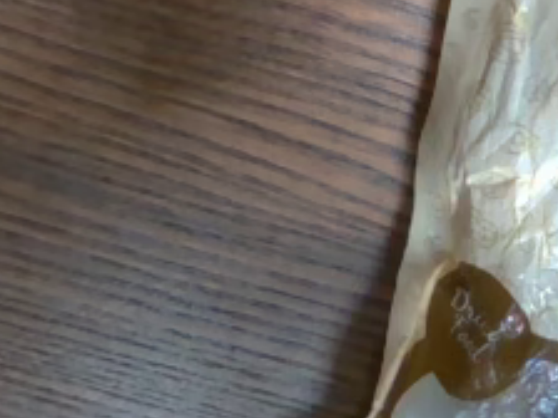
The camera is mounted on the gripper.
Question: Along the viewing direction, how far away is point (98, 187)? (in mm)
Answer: ~158 mm

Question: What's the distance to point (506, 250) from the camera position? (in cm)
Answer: ~12.6 cm

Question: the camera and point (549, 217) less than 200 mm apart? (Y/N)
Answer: Y

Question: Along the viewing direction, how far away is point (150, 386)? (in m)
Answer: ~0.170 m

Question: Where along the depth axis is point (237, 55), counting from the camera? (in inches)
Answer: ~5.8 in

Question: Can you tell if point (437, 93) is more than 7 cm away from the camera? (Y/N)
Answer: Y

